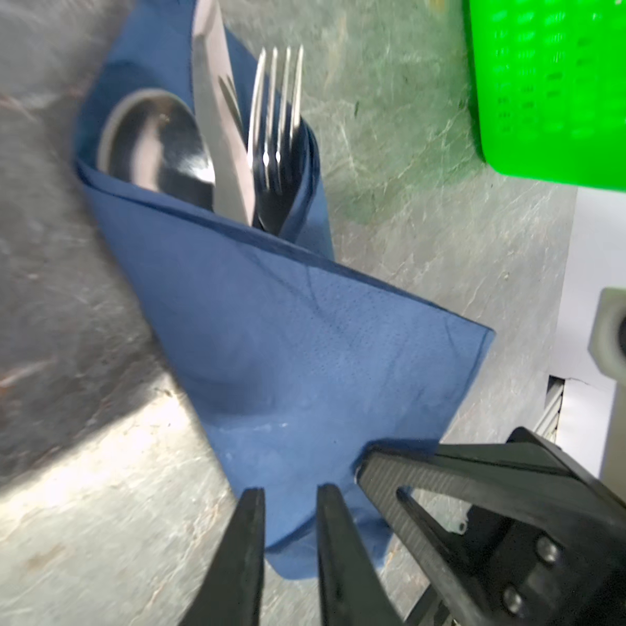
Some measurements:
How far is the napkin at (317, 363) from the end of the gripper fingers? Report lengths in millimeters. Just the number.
43
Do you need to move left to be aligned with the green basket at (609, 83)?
nope
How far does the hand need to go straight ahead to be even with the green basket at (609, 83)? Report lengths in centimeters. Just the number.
10.9
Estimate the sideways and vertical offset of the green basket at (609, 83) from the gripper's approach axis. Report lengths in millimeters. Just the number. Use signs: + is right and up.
[140, 100]
